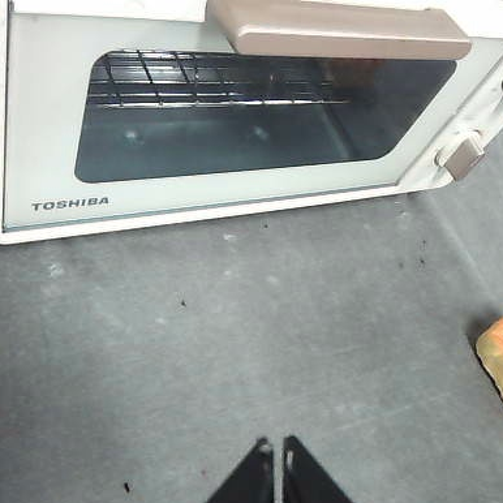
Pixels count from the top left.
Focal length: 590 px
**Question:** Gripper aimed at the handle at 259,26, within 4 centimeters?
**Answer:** No

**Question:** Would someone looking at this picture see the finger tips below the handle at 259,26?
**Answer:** Yes

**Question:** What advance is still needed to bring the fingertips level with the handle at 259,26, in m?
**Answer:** 0.143

